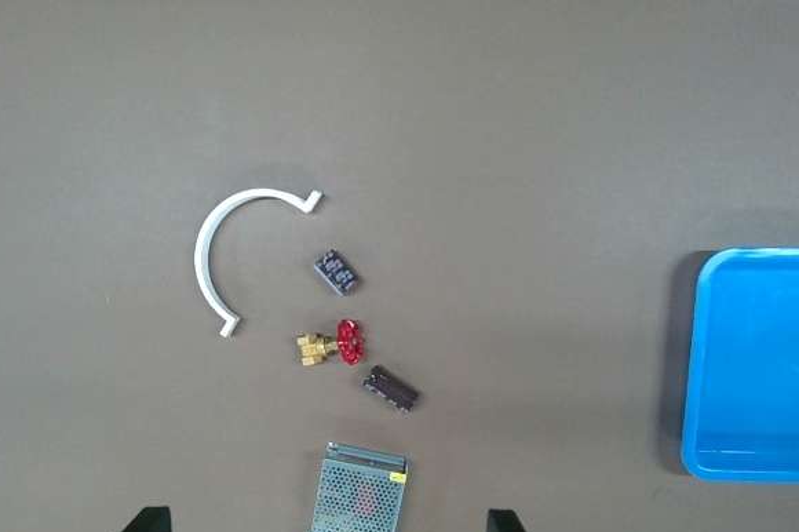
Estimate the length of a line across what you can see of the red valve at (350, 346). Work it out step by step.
Actual span ~ 5.0 cm
Edges: (350, 320), (350, 364)
Span in the image = 364 - 320 = 44 px
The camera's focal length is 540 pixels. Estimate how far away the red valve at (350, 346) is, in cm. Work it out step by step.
Distance from the camera = focal length * actual span / span in the image = 540 * 5.0 / 44 = 61.4 cm
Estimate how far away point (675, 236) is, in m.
0.598
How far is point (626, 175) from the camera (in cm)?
59.1
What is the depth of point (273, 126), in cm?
60.7
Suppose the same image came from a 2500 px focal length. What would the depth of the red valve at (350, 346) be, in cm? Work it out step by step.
Distance from the camera = focal length * actual span / span in the image = 2500 * 5.0 / 44 = 284.1 cm
